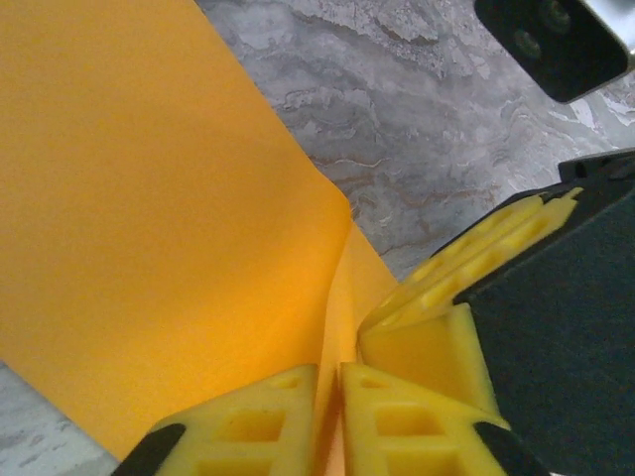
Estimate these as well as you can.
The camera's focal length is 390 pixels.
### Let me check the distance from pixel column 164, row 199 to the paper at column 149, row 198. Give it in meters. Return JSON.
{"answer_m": 0.004}

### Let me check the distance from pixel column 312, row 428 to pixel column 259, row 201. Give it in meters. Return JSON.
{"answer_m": 0.075}

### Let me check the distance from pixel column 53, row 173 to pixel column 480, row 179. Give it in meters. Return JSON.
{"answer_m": 0.172}

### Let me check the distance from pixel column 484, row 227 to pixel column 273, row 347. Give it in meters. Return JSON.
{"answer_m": 0.072}

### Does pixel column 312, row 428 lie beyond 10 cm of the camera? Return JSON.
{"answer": false}

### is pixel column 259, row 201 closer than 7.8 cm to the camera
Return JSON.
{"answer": false}

